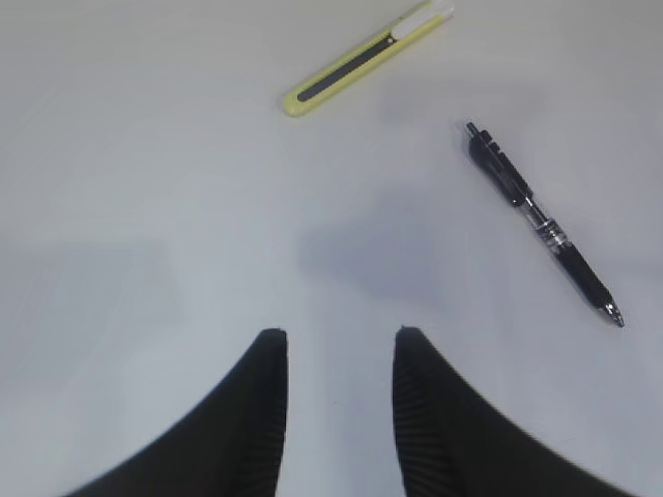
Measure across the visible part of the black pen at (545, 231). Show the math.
Actual size ≈ 14.7 cm
Endpoints: (466, 127), (619, 327)
Apparent size = sqrt((619 - 466)^2 + (327 - 127)^2) = 252 px
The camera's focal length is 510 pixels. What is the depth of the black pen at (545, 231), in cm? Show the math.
Distance = focal length * actual size / apparent size = 510 * 14.7 / 252 = 29.8 cm
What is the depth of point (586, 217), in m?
0.313
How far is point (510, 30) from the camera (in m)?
0.336
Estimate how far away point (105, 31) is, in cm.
30.2
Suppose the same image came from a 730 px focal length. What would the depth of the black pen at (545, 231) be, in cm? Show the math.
Distance = focal length * actual size / apparent size = 730 * 14.7 / 252 = 42.6 cm
